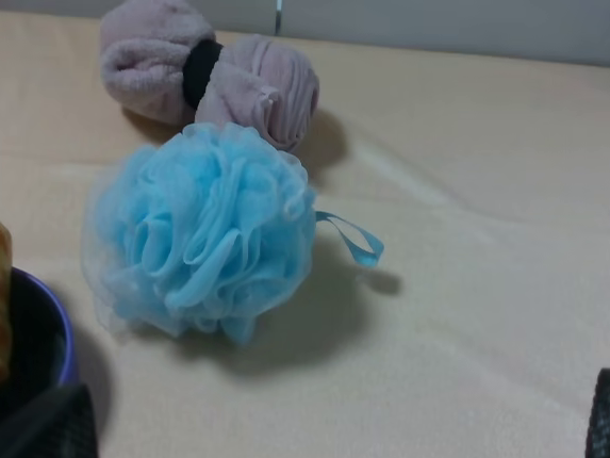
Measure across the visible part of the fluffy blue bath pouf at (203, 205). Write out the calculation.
Actual span ≈ 12.9 cm
Opposite edges: (190, 327), (212, 125)
Span in the image = √((212 - 190)² + (327 - 125)²) = 203 px
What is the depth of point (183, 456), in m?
0.374
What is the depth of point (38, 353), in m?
0.401
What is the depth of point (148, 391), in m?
0.397
